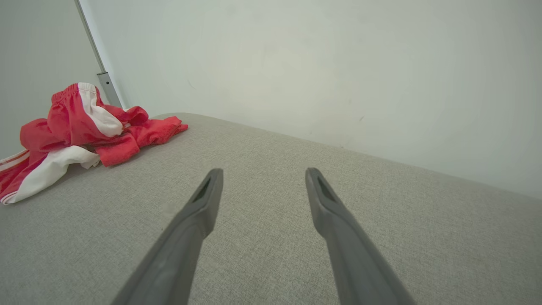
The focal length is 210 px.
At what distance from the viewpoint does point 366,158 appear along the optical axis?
0.326 meters

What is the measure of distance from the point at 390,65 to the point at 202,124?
394 millimetres

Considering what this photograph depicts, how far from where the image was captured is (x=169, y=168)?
296 mm

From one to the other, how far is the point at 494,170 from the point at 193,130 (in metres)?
0.588

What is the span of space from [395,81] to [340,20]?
0.530ft

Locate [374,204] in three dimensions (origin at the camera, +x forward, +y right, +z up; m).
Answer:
(0.232, 0.118, -0.060)

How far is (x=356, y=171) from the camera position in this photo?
29.0 centimetres

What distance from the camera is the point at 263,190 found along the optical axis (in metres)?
0.252

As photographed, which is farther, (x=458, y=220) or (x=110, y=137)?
(x=110, y=137)

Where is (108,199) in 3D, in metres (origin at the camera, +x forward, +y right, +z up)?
(0.253, -0.199, -0.059)

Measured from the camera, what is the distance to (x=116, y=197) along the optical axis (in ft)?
0.833

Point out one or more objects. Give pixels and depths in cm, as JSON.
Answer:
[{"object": "gray cushion", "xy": [271, 237], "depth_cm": 19.8}, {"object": "shorts", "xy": [80, 131], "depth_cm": 28.7}]

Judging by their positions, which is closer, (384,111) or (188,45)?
(384,111)

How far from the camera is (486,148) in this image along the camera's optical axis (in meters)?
0.369

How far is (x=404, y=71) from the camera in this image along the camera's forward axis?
38.6 cm

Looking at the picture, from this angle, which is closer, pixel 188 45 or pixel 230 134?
pixel 230 134

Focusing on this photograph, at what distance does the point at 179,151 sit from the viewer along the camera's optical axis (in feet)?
1.109

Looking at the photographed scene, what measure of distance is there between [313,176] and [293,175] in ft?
0.599
